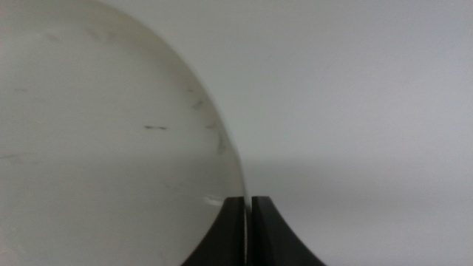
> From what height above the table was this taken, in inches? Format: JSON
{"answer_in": 6.5}
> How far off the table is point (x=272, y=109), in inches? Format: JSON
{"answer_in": 0.0}
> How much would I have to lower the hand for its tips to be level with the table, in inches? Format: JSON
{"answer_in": 1.8}
